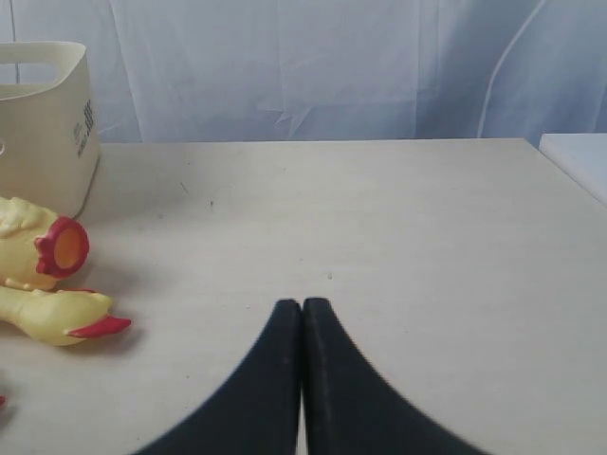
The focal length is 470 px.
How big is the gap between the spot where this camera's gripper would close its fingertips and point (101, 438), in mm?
238

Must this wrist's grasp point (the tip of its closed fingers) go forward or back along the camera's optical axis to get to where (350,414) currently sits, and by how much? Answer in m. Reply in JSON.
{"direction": "back", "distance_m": 0.052}

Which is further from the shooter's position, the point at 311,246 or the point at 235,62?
the point at 235,62

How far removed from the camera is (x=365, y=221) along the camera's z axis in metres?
0.50

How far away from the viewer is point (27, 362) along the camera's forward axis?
13.39 inches

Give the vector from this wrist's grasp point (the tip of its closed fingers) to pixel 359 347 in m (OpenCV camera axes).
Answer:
(0.042, 0.071, 0.232)

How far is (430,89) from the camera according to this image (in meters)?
0.77

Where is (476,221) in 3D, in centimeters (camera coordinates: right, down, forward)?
(18.5, 1.4, 49.7)

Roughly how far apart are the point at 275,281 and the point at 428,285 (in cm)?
13.4

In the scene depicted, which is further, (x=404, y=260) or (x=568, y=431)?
(x=404, y=260)

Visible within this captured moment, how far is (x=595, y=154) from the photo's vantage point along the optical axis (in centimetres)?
60.4

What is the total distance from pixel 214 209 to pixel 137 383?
9.01 inches

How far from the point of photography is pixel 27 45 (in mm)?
608

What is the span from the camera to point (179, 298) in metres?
0.40

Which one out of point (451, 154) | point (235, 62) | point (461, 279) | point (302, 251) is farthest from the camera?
point (235, 62)

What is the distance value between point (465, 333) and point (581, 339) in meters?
0.09

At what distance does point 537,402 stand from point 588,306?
0.12 m

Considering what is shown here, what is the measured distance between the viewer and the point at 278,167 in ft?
1.99

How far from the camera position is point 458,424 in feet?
0.98

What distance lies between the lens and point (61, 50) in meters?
0.62

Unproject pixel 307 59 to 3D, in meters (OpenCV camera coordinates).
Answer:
(0.010, -0.235, 0.739)

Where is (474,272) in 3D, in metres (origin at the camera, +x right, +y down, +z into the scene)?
(0.157, 0.058, 0.426)

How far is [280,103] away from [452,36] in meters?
0.29

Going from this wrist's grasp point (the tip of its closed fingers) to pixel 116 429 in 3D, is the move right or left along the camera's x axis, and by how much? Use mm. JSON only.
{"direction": "left", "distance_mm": 118}

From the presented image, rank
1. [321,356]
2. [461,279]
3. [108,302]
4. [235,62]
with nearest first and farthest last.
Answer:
[321,356]
[108,302]
[461,279]
[235,62]

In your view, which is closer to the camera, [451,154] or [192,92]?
[451,154]

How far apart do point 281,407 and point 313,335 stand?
2.5 centimetres
